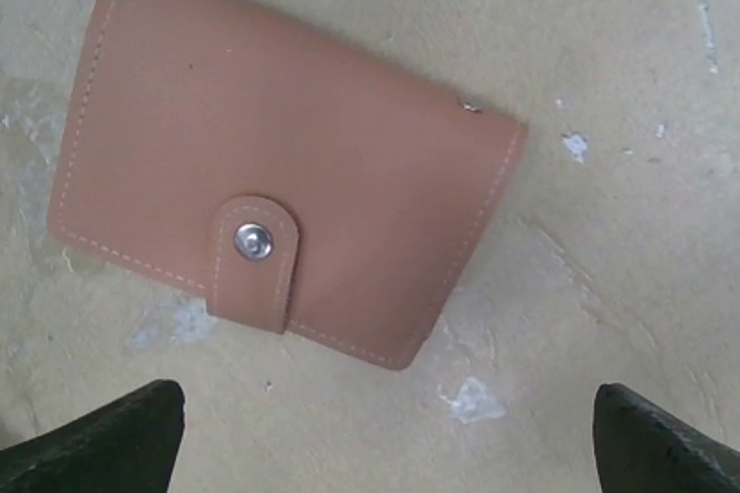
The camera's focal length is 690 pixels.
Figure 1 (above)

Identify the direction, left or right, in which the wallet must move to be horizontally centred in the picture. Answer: Right.
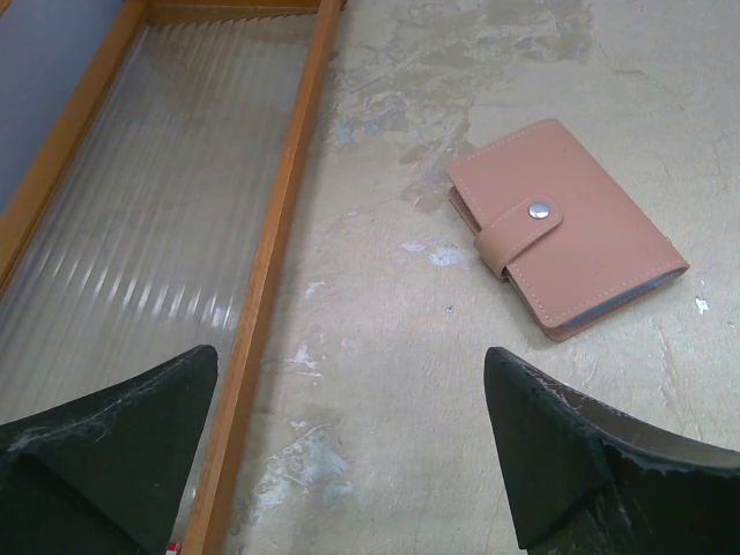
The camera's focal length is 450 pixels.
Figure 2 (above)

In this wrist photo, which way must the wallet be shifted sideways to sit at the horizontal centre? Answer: Left.
